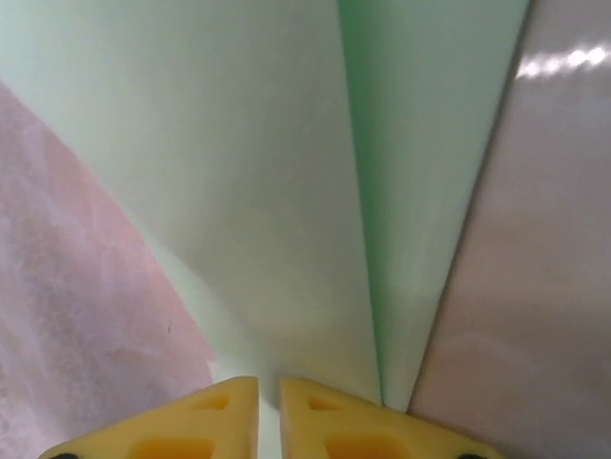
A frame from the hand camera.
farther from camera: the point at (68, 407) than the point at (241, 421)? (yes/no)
Yes
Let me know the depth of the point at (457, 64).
5.5 centimeters
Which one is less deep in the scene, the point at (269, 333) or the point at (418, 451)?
The point at (418, 451)
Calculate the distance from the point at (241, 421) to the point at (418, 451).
2.4 centimeters
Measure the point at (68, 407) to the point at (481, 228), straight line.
17.8 centimeters
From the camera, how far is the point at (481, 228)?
6.1 centimeters
